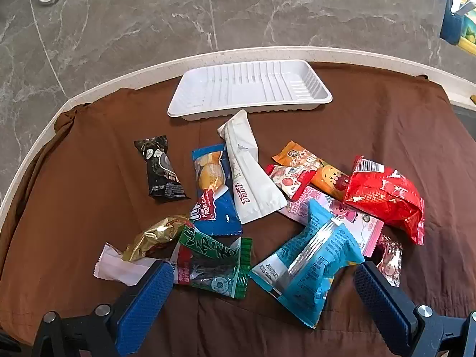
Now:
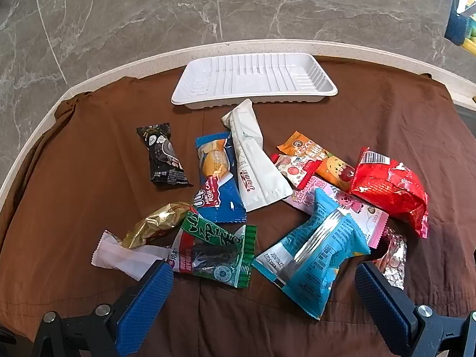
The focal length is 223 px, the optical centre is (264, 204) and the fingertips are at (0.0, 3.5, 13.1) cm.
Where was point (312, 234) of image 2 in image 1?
[305, 246]
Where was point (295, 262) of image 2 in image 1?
[289, 274]
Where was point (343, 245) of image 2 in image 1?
[337, 255]
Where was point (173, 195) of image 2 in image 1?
[172, 208]
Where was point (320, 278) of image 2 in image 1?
[314, 289]
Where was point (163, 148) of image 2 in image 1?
[160, 162]
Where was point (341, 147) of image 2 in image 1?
[336, 156]
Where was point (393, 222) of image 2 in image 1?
[389, 229]
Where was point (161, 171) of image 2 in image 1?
[159, 185]
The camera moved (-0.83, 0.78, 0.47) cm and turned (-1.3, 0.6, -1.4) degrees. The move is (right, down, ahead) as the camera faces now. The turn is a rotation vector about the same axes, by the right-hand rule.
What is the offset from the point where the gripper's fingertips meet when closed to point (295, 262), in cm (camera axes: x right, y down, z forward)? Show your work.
Match in image 1: (289, 274)
Lens distortion: small
Corrected for the turn = (289, 274) rotated by (1.3, -0.6, 1.4) degrees = (285, 269)
Parallax in x = 285 - 295 = -10 px
Pixels from centre = 285 - 264 = 21 px
Depth = (focal length * move right - pixels from centre * move ahead) / parallax = (223 * (-0.83) - 21 * 0.47) / (-10) = (-185.09 - 9.87) / (-10) = -194.96 / (-10) = 19.5 cm
Right of the camera: about 2.8 cm
Down from the camera: about 5.3 cm
From the fingertips = (right, down, depth) - fingertips = (2.8, 5.3, 19.5) - (0.0, 3.5, 13.1) = (2.8, 1.8, 6.4) cm
Is that point where the fingertips would close? no
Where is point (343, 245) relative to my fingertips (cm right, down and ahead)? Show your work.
Match in image 1: (337, 255)
Lens distortion: too large to triangulate
Depth: about 19.6 cm
Right of the camera: about 7.4 cm
Down from the camera: about 3.7 cm
From the fingertips = (right, down, depth) - fingertips = (7.4, 3.7, 19.6) - (0.0, 3.5, 13.1) = (7.4, 0.2, 6.5) cm
Is that point where the fingertips would close? no
